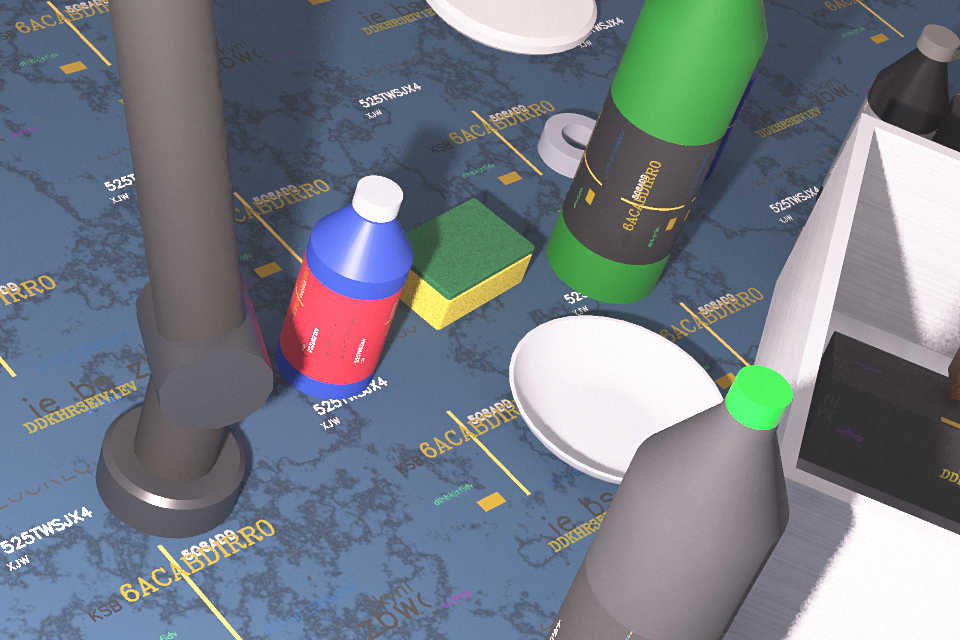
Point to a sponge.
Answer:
(462, 262)

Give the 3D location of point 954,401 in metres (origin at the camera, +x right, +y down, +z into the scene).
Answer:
(0.331, 0.057, 1.462)

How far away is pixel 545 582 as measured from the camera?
1.338m

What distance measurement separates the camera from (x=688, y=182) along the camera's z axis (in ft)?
4.875

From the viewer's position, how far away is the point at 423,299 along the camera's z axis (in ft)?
4.840

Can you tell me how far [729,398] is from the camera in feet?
3.454

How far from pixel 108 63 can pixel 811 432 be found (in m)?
0.600

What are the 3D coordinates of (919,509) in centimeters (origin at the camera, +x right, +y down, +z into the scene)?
(31.1, 13.4, 148.2)

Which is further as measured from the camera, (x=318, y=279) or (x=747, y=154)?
(x=747, y=154)

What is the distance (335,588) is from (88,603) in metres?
0.153

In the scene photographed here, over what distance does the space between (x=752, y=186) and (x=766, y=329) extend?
0.620 feet

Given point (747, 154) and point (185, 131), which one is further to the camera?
point (747, 154)

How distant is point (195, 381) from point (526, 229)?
45.9cm

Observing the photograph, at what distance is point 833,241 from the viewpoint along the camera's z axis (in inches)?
54.99

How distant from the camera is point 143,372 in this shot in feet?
4.504

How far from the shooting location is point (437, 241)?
1.494 metres

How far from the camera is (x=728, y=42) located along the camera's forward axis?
4.602ft

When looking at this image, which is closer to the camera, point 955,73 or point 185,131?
point 185,131
